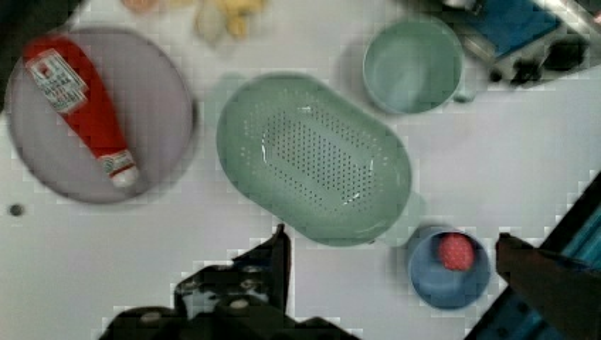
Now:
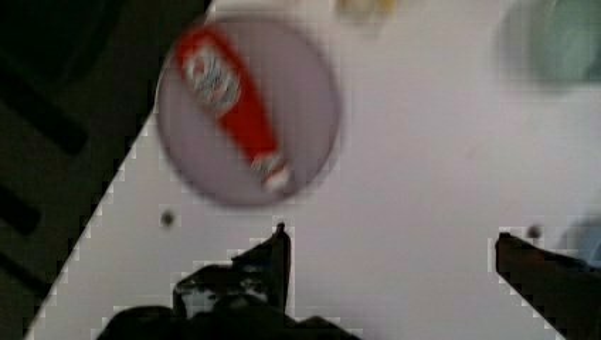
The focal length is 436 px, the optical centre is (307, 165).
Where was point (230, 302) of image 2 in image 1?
on the gripper
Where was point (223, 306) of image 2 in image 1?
on the gripper
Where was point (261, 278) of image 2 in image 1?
on the gripper
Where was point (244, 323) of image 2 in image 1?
on the gripper
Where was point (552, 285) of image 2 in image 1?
on the gripper
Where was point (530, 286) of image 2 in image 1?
on the gripper
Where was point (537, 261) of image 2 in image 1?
on the gripper
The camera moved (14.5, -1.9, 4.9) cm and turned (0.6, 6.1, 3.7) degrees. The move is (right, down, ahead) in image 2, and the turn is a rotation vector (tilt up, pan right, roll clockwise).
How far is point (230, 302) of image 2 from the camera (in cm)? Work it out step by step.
Match in image 1: it moves with the camera, so can't triangulate
Estimated depth ≈ 10.1 cm
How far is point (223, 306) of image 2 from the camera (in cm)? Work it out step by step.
Match in image 1: it moves with the camera, so can't triangulate
Estimated depth ≈ 10.1 cm
